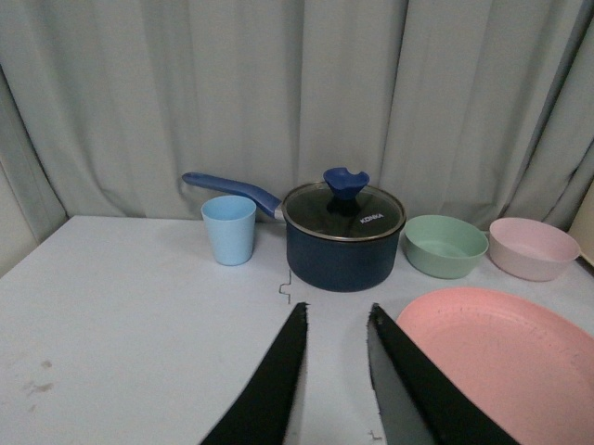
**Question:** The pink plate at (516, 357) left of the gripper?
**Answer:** No.

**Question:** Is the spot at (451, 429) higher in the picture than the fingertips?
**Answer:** No.

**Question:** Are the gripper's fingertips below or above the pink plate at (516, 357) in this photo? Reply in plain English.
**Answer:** The gripper's fingertips appear above the pink plate at (516, 357) in the photo.

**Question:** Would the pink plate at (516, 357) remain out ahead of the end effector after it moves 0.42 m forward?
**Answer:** No.

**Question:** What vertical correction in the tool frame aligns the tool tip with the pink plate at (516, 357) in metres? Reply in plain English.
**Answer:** In the gripper's own frame, the pink plate at (516, 357)'s up/down displacement from the approach line is 0.253 m down.

